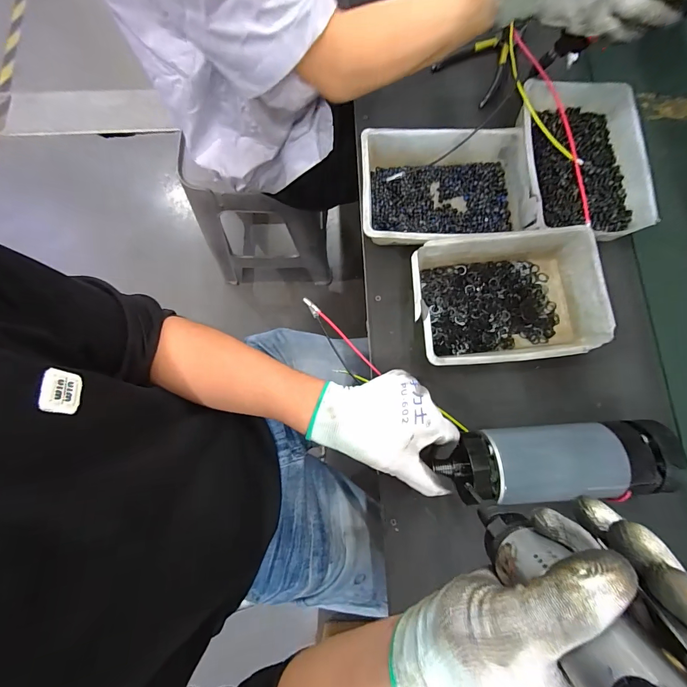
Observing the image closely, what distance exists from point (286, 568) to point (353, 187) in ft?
2.180

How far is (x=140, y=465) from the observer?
27.4 centimetres

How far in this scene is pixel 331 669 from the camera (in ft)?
0.814

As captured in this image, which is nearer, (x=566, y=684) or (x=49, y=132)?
(x=566, y=684)

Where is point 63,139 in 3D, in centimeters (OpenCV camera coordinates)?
(-111.1, -81.2, 137.4)

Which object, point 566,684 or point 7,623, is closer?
point 566,684

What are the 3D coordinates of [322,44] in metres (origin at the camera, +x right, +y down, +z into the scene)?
(-0.021, -0.305, 0.351)

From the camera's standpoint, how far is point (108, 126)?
1.364 meters

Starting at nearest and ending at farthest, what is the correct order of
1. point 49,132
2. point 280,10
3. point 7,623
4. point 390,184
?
point 7,623 → point 280,10 → point 390,184 → point 49,132

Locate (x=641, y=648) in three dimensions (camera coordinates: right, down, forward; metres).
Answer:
(0.108, 0.111, 0.127)

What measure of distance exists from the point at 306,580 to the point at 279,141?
2.268 ft

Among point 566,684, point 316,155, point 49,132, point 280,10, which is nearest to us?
point 566,684

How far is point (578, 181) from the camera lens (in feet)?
1.455

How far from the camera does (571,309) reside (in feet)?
1.386

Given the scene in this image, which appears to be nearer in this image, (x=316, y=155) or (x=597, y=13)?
(x=597, y=13)

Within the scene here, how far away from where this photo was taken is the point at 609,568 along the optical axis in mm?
137

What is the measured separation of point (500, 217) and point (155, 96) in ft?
5.167

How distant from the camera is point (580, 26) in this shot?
35.4 cm

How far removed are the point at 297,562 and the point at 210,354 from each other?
340 mm

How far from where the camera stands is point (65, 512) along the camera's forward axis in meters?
0.208

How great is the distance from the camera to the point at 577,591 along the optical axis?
0.136 meters

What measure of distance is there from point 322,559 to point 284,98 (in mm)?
693

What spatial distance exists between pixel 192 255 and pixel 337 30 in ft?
4.784
